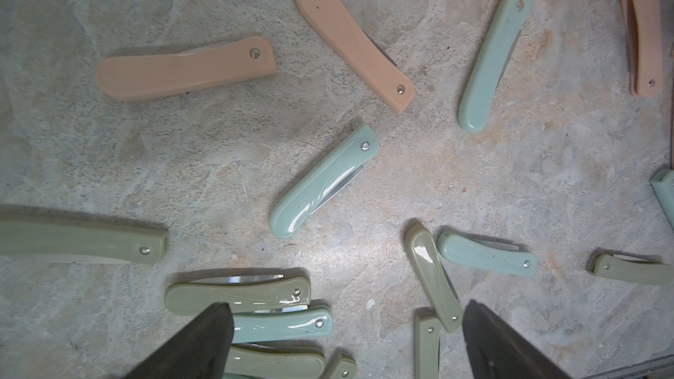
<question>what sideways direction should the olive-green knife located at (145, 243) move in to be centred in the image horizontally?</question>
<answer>right</answer>
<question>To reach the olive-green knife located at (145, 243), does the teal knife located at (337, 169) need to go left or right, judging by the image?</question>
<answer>left</answer>
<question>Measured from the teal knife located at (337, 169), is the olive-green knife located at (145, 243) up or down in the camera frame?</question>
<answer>down</answer>
